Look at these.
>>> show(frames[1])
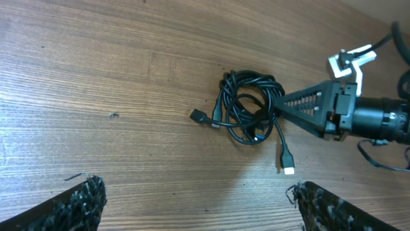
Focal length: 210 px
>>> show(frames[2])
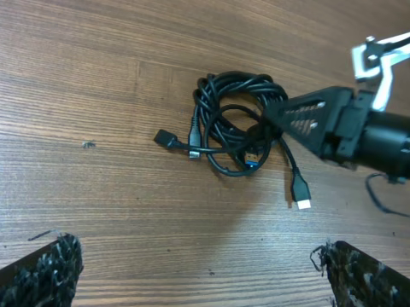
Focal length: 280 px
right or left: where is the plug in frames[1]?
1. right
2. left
1

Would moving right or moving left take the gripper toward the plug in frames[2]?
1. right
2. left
1

